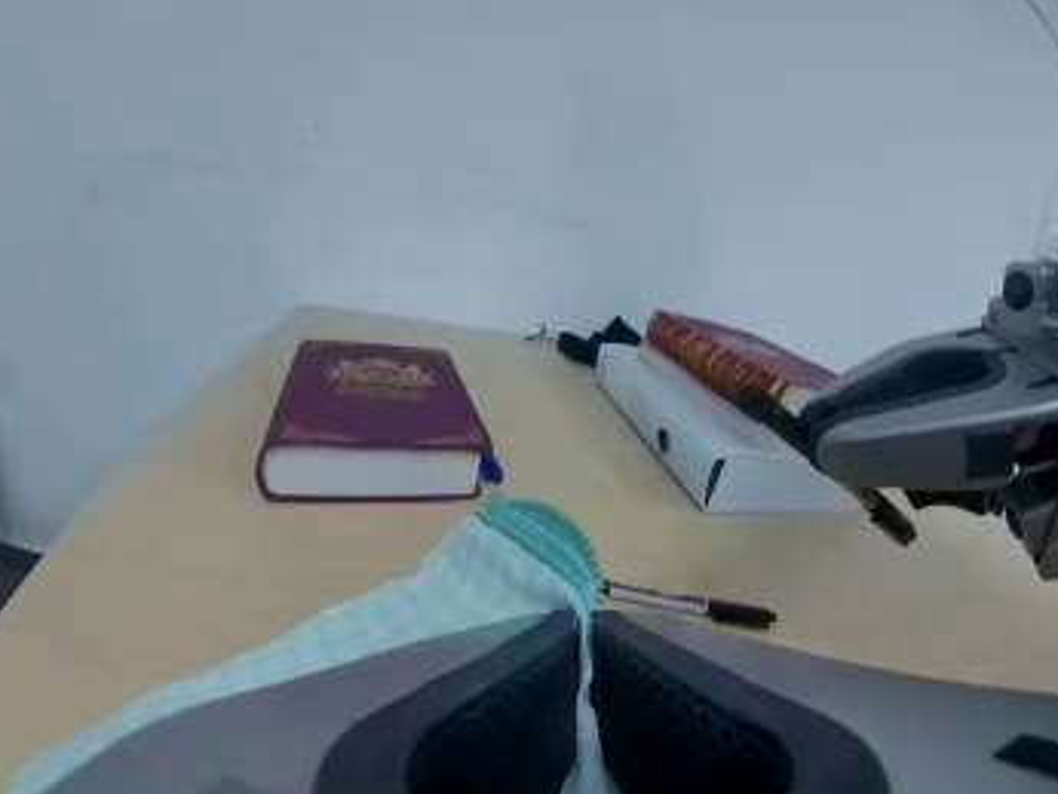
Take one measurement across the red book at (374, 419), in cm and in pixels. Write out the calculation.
Physical span ≈ 15.3 cm
Edges: (271, 419), (479, 419)
Span in pixels = 479 - 271 = 208 px
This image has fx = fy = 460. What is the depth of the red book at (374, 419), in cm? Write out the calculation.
Depth = focal length × physical span / span in pixels = 460 × 15.3 / 208 = 33.8 cm
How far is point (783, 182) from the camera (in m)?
0.849
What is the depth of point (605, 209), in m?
0.786
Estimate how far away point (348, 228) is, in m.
0.687
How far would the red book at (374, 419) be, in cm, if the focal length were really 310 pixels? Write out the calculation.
Depth = focal length × physical span / span in pixels = 310 × 15.3 / 208 = 22.8 cm
